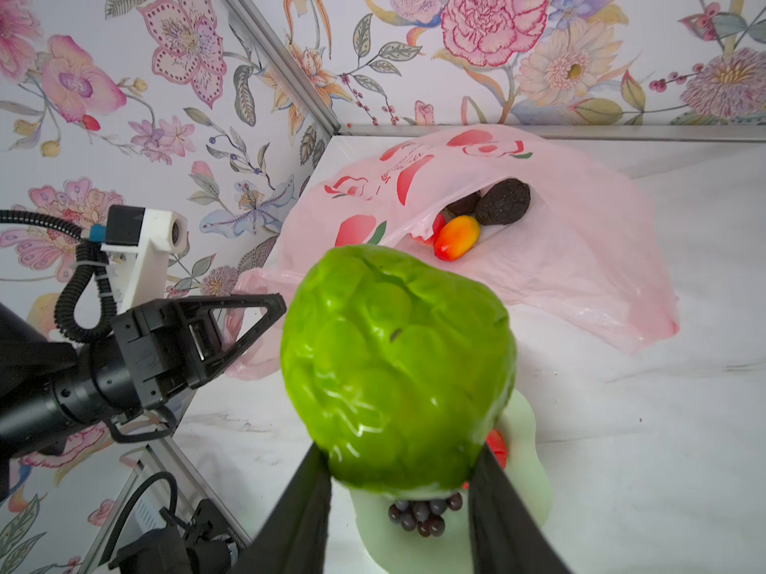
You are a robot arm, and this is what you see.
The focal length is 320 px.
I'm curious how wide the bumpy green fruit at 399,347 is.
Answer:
about 2.3 inches
